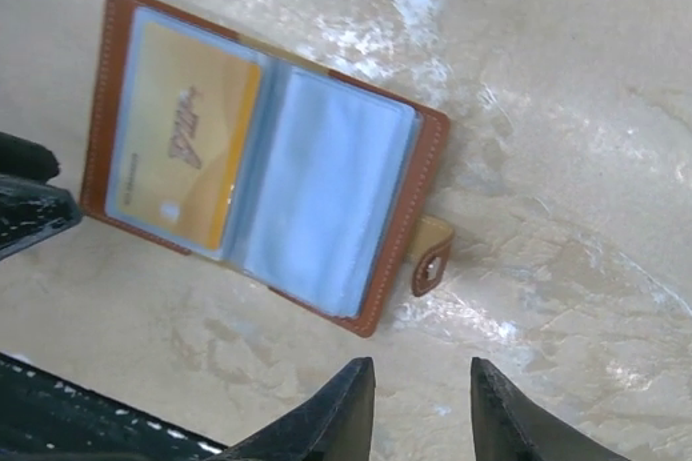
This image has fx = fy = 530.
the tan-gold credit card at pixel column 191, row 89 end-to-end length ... 9.2 centimetres
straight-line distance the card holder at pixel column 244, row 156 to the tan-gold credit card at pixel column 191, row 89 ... 3.5 centimetres
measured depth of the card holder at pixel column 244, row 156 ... 22.7 centimetres
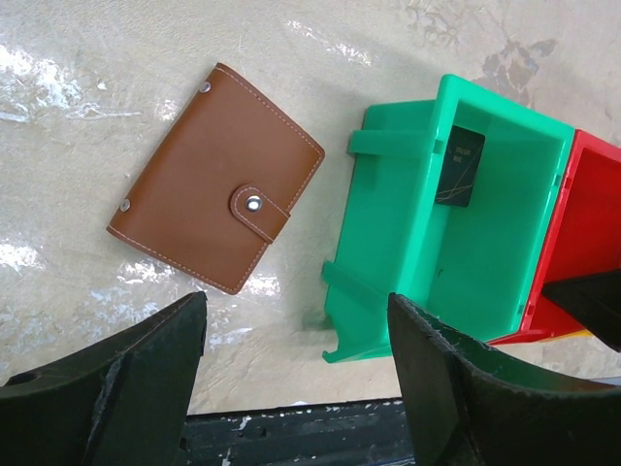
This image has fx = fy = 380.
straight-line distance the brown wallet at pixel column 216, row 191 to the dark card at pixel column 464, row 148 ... 17.2 centimetres
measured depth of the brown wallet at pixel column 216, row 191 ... 20.3 centimetres
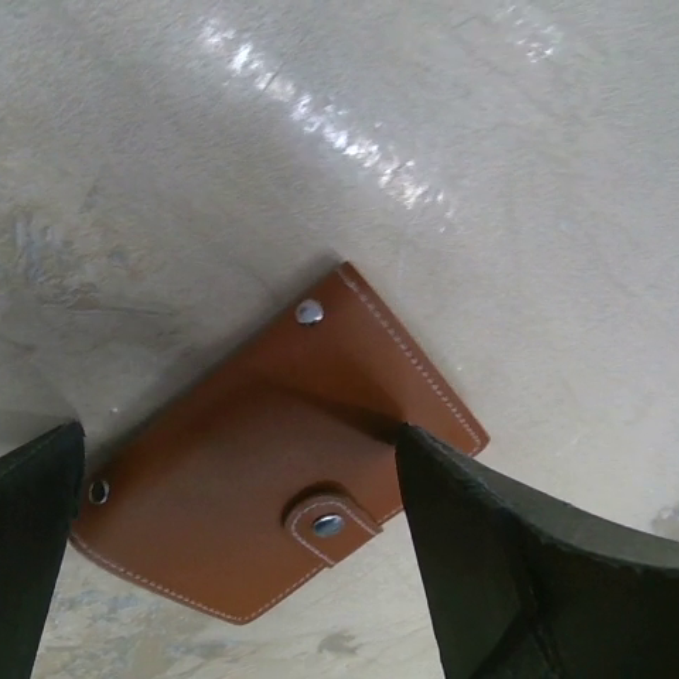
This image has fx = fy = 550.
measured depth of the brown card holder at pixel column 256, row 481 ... 15.0 centimetres
